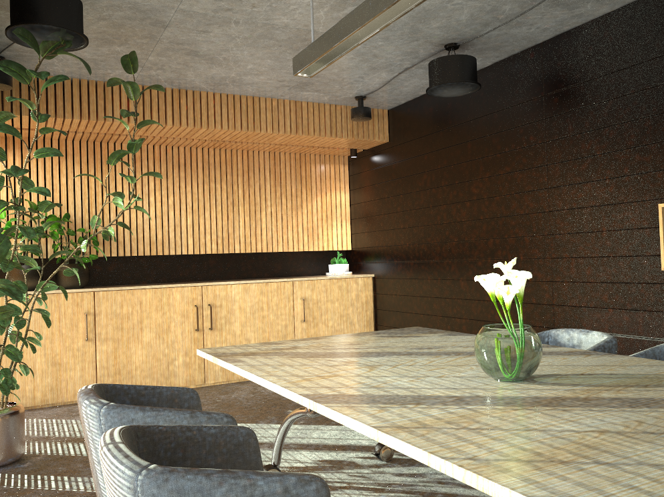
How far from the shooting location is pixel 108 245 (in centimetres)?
736

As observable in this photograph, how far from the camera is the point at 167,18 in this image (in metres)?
4.78

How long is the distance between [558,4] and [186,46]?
3.22 metres

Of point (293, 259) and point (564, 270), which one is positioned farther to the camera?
point (293, 259)

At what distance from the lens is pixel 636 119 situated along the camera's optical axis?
4810mm

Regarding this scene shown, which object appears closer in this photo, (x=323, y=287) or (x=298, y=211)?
(x=323, y=287)

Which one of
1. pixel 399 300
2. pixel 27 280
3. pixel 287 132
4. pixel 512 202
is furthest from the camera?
pixel 399 300

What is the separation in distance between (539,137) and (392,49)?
64.7 inches

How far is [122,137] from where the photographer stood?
7.14 m

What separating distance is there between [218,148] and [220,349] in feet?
15.2

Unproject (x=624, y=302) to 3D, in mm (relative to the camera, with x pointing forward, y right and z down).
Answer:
(4919, 2419, 446)

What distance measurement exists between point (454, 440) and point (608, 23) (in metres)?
4.48

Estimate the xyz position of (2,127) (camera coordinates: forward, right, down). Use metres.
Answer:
(4.03, -2.25, -0.83)

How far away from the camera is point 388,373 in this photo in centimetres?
291

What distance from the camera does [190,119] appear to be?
6.74 metres

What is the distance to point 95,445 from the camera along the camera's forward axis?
2.49 metres

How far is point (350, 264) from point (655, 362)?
6225mm

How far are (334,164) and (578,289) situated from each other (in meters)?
4.47

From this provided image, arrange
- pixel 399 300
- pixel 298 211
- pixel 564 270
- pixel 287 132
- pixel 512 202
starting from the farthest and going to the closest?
1. pixel 298 211
2. pixel 399 300
3. pixel 287 132
4. pixel 512 202
5. pixel 564 270

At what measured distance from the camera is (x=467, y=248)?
21.8ft

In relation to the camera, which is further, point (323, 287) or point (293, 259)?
point (293, 259)

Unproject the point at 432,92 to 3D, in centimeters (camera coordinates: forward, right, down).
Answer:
(563, 96, -148)

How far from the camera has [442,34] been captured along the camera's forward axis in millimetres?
5348
